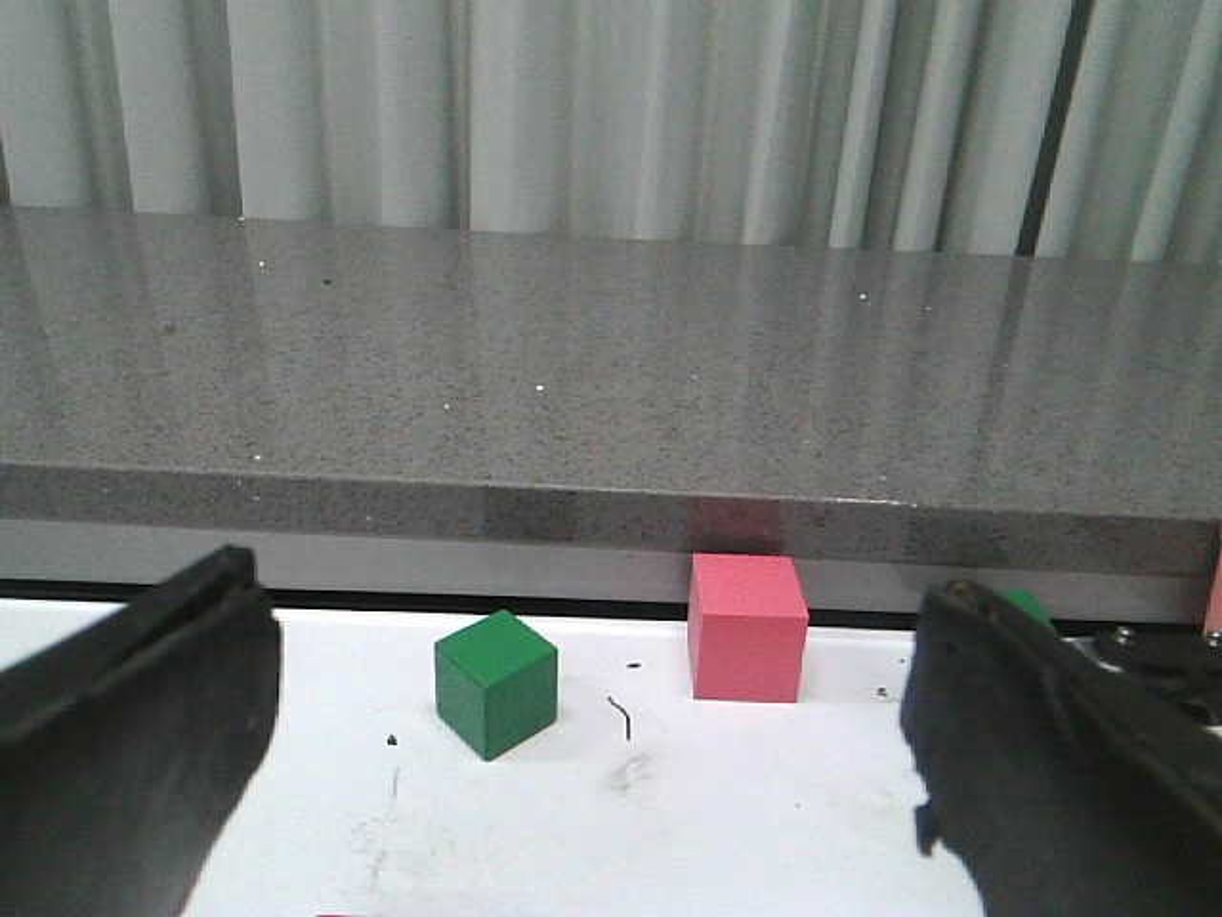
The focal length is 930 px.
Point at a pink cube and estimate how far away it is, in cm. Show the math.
Location: (749, 619)
Edges: (744, 700), (750, 557)
Size in the image = sqrt((750 - 744)^2 + (700 - 557)^2) = 143 px
Actual size: about 8.1 cm
Depth = focal length * actual size / size in the image = 930 * 8.1 / 143 = 52.7 cm
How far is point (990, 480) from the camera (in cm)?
59.2
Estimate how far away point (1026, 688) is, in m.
0.082
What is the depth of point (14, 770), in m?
0.061
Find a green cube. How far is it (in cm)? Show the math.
Location: (493, 667)
Edges: (440, 712), (556, 654)
Size in the image = sqrt((556 - 440)^2 + (712 - 654)^2) = 130 px
Actual size: about 7.1 cm
Depth = focal length * actual size / size in the image = 930 * 7.1 / 130 = 50.8 cm
